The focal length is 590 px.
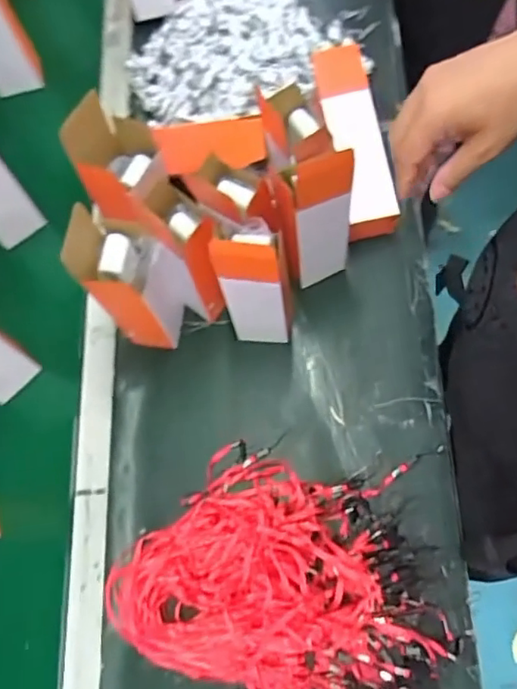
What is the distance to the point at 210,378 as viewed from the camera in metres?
0.74

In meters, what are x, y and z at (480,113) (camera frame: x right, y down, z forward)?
(0.165, -0.171, 0.431)

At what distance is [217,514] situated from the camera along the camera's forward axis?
0.67 metres

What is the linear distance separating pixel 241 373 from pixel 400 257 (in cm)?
26.8

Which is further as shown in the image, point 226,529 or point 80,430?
point 80,430

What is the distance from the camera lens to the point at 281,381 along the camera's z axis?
28.96 inches

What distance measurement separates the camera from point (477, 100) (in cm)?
42.7

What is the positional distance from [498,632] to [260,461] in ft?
3.18

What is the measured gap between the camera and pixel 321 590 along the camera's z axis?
1.981 feet

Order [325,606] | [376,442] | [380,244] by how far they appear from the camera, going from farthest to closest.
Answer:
1. [380,244]
2. [376,442]
3. [325,606]

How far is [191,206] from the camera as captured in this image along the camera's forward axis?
639mm

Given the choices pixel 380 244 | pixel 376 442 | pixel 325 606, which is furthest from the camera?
pixel 380 244

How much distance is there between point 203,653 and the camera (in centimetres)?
60.9

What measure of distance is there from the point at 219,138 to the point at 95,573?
20.51 inches

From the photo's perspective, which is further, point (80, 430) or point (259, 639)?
point (80, 430)

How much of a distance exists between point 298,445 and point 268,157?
0.34 meters

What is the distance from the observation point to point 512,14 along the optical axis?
2.624ft

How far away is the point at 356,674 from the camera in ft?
1.96

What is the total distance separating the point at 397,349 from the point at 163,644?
439 millimetres

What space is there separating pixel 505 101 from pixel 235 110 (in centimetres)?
46.8

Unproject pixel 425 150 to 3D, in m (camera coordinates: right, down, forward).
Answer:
(0.131, -0.151, 0.455)

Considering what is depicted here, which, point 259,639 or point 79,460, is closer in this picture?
point 259,639

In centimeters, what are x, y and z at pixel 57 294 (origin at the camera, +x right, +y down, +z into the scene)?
(-27.9, -6.8, 84.7)
